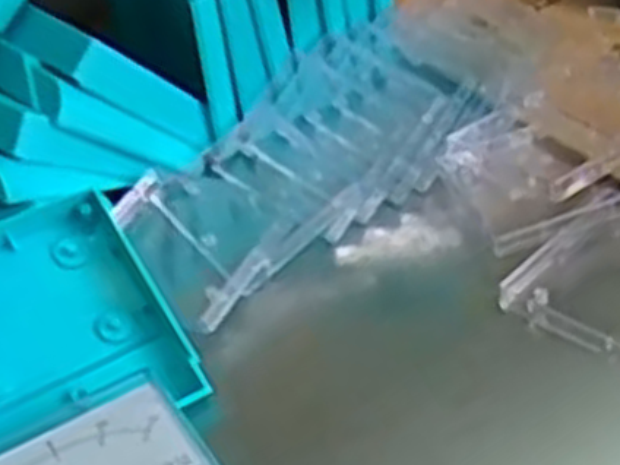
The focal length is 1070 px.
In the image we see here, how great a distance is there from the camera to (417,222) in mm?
602

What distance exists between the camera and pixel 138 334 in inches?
21.33

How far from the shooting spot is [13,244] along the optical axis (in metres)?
0.55

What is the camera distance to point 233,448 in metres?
0.50

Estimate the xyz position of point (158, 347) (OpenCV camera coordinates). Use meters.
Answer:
(-0.069, 0.056, 0.539)

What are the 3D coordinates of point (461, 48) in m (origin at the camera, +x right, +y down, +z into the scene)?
(0.092, -0.110, 0.657)

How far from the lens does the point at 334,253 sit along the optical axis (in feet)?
1.94

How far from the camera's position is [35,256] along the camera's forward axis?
551mm

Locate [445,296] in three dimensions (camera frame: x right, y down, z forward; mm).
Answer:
(69, 32, 549)

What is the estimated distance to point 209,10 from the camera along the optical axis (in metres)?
0.62

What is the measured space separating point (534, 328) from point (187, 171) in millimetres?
227

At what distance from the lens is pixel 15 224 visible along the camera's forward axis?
554 millimetres

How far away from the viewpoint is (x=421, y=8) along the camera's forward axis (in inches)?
26.85
